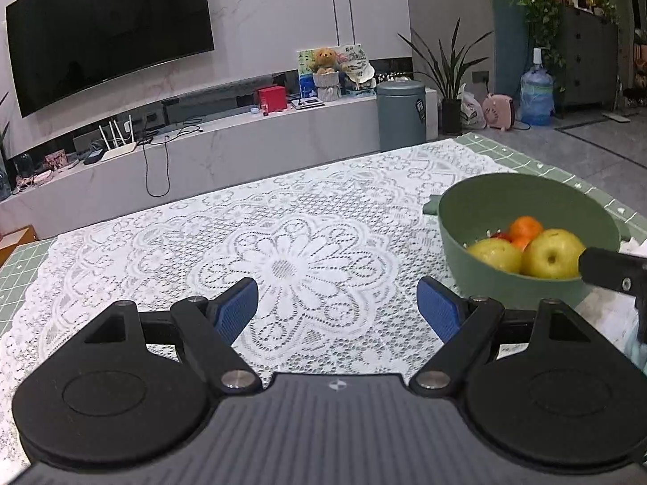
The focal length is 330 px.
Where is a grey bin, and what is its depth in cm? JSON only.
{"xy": [402, 128], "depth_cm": 158.4}
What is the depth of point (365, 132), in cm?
174.3
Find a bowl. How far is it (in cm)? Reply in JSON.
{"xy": [479, 204], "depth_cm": 36.9}
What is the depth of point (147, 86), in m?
1.483
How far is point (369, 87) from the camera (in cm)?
179.8
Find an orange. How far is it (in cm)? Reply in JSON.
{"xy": [526, 226], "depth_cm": 33.5}
